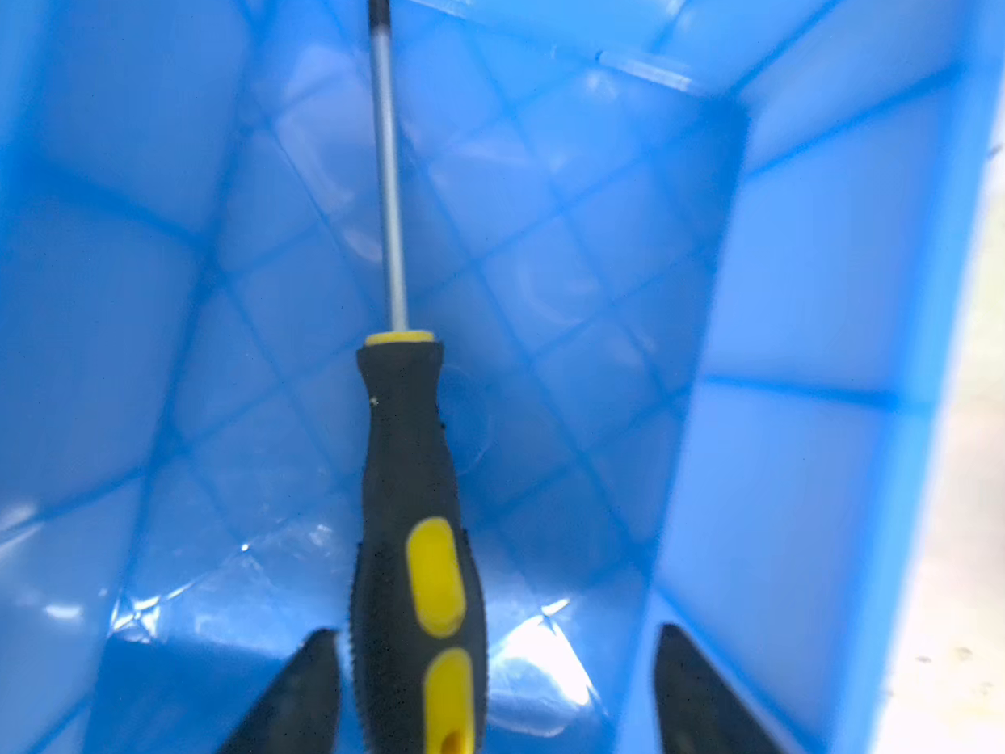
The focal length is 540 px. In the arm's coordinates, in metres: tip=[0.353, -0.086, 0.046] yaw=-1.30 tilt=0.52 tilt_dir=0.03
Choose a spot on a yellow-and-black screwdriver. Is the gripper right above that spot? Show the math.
Yellow-and-black screwdriver: pixel (417, 596)
Where the gripper would land: (499, 619)
Error right in the picture ≈ -0.014 m
Error up in the picture ≈ 0.007 m
Picture right, in the arm's axes = (cos(yaw), sin(yaw)) = (cos(-1.30), sin(-1.30)) = (0.267, -0.964)
Picture up, in the arm's axes = (-sin(yaw), cos(yaw)) = (0.964, 0.267)
Move = error right × picture right + error up × picture up = -0.014 × (0.267, -0.964) + 0.007 × (0.964, 0.267) = (0.003, 0.015) m
Goal = tip + move = (0.353, -0.086) + (0.003, 0.015) = (0.356, -0.071) m
Length of the move = √(0.003² + 0.015²) = 0.015 m
Lined up (within 0.02 m)? 0.015 < 0.02, so yes
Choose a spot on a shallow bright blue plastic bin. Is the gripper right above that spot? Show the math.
Shallow bright blue plastic bin: pixel (708, 3)
Where the gripper would land: (499, 619)
Error right in the picture ≈ 0.042 m
Error up in the picture ≈ 0.107 m
Picture right, in the arm's axes = (cos(yaw), sin(yaw)) = (cos(-1.30), sin(-1.30)) = (0.267, -0.964)
Picture up, in the arm's axes = (-sin(yaw), cos(yaw)) = (0.964, 0.267)
Move = error right × picture right + error up × picture up = 0.042 × (0.267, -0.964) + 0.107 × (0.964, 0.267) = (0.114, -0.012) m
Goal = tip + move = (0.353, -0.086) + (0.114, -0.012) = (0.467, -0.098) m
Length of the move = √(0.114² + (-0.012)²) = 0.115 m
Lined up (within 0.02 m)? 0.115 ≥ 0.02, so no
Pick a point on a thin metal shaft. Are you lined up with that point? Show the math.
Thin metal shaft: pixel (379, 14)
Where the gripper would land: (499, 619)
Error right in the picture ≈ -0.023 m
Error up in the picture ≈ 0.113 m
Picture right, in the arm's axes = (cos(yaw), sin(yaw)) = (cos(-1.30), sin(-1.30)) = (0.267, -0.964)
Picture up, in the arm's axes = (-sin(yaw), cos(yaw)) = (0.964, 0.267)
Move = error right × picture right + error up × picture up = -0.023 × (0.267, -0.964) + 0.113 × (0.964, 0.267) = (0.103, 0.052) m
Goal = tip + move = (0.353, -0.086) + (0.103, 0.052) = (0.456, -0.034) m
Length of the move = √(0.103² + 0.052²) = 0.115 m
Lined up (within 0.02 m)? 0.115 ≥ 0.02, so no
